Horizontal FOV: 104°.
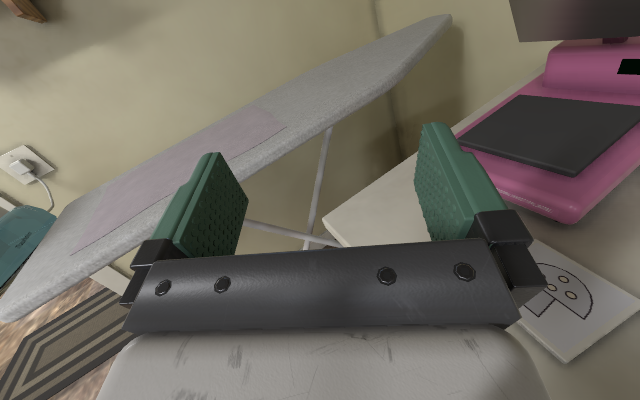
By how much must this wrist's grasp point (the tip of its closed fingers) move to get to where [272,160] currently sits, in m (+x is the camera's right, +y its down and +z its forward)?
(-0.087, -0.054, 0.320)

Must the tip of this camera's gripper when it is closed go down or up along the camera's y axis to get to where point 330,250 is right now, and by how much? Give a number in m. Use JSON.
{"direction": "down", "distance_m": 0.031}

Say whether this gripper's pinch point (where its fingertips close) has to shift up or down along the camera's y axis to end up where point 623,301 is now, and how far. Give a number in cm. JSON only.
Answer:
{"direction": "down", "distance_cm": 10.4}

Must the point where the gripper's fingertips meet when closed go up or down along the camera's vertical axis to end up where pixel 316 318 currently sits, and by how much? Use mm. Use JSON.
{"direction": "down", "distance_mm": 44}

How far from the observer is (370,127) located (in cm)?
120.8

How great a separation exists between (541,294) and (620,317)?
0.165 ft

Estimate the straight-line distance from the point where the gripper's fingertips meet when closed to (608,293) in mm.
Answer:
291

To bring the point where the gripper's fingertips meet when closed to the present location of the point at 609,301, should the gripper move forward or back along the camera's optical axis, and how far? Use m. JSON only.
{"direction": "forward", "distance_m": 0.089}

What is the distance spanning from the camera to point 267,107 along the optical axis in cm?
63.3

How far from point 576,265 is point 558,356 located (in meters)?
0.095

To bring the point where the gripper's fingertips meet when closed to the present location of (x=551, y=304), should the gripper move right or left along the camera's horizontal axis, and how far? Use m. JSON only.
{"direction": "right", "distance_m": 0.214}

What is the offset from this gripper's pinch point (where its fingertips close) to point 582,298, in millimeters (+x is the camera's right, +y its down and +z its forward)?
(238, 106, 97)

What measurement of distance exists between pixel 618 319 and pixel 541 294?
4.9 cm

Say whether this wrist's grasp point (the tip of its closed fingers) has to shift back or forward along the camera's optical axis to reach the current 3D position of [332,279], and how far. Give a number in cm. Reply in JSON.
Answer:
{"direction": "back", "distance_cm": 6.7}

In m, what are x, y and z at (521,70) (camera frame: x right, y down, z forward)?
(0.547, -0.352, 0.679)

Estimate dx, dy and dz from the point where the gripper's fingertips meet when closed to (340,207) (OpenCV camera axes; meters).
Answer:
(0.035, 0.030, 0.313)

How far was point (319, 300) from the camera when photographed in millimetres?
60

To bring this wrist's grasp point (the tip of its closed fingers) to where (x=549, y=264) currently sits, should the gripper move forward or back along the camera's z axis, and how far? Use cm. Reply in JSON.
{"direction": "forward", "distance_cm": 12.6}

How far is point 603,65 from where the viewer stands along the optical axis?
34.9cm

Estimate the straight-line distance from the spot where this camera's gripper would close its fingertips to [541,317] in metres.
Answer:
0.255
